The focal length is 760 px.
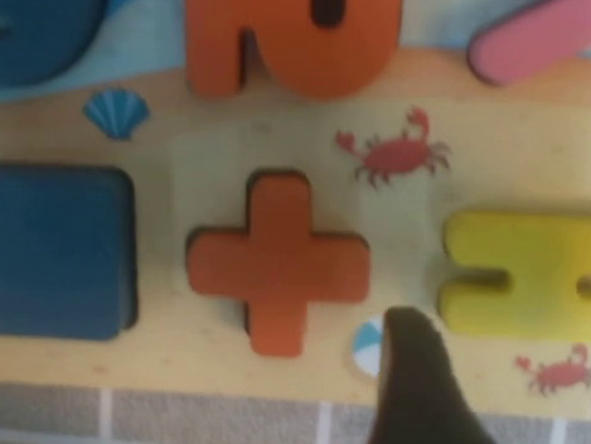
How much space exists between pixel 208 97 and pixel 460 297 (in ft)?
0.196

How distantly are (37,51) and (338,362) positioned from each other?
0.275 feet

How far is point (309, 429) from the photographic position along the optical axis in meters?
0.166

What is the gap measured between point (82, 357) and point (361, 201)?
0.067 meters

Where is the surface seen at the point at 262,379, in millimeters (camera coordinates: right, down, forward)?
(-7, 33, 158)

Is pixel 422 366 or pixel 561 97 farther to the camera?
pixel 561 97

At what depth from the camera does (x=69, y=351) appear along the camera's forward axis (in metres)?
0.158

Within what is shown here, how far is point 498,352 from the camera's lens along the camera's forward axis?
153mm

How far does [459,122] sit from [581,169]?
0.024 m

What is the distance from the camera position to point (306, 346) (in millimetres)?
155

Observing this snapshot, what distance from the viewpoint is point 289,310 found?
0.480 ft

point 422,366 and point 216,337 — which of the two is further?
point 216,337

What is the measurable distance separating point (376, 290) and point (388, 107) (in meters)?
0.036

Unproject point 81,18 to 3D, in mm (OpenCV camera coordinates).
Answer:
(-38, -36, 134)

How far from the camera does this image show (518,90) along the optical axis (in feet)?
0.454

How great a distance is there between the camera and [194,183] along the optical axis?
146 millimetres

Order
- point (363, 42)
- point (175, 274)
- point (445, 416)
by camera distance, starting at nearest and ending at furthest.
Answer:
point (445, 416)
point (363, 42)
point (175, 274)

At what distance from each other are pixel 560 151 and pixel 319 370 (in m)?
0.063

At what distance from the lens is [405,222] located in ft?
0.480

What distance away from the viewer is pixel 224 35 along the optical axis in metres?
0.132

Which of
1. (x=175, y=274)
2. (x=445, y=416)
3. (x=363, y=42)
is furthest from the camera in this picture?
(x=175, y=274)

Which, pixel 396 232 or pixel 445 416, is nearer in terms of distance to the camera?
pixel 445 416

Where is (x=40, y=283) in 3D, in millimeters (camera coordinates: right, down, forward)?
(-49, 12, 146)
